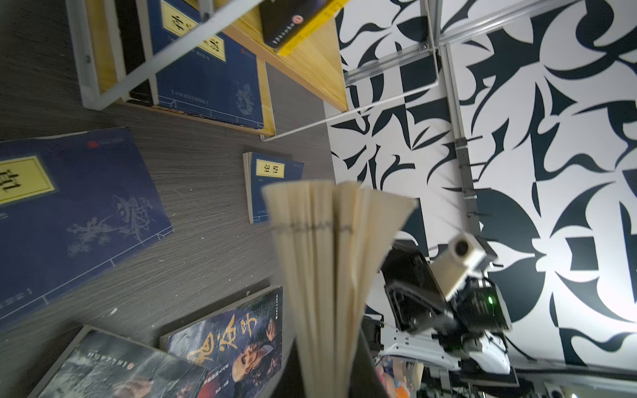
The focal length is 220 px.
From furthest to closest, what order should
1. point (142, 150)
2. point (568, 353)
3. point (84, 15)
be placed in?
point (568, 353) > point (142, 150) > point (84, 15)

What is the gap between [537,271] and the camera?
0.686 m

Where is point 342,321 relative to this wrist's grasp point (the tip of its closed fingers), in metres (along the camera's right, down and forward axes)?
(0.005, -0.019, -0.036)

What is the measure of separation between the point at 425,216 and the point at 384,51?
56.3cm

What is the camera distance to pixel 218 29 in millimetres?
154

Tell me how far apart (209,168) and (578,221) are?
966 mm

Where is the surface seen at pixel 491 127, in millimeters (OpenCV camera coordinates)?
(525, -186, 709)

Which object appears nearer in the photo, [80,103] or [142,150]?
[80,103]

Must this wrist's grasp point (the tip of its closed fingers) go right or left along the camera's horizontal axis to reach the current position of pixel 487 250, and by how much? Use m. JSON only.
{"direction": "right", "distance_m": 0.202}

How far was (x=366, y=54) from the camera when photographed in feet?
2.528

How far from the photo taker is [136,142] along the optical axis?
278 millimetres

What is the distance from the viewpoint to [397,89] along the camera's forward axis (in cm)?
82.4

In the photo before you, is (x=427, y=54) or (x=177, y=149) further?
(x=427, y=54)

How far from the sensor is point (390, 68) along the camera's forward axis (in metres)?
0.825

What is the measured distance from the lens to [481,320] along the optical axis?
0.317 metres

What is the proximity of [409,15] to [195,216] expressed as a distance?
2.354 feet

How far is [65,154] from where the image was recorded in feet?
0.691

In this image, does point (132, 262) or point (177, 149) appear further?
point (177, 149)

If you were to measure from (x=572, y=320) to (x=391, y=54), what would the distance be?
3.172 feet

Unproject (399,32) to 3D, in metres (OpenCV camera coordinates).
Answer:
(0.225, -0.456, 0.685)

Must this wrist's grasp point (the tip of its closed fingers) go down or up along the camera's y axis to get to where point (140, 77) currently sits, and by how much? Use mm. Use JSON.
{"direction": "up", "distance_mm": 145}

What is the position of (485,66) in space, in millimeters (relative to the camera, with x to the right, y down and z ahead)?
(503, -366, 705)

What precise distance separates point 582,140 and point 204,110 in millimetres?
946

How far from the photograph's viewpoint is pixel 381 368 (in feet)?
2.769

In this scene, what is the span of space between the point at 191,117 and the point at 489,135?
81.9 centimetres

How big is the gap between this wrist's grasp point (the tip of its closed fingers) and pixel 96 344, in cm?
25.3

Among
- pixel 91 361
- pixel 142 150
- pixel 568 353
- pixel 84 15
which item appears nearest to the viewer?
pixel 91 361
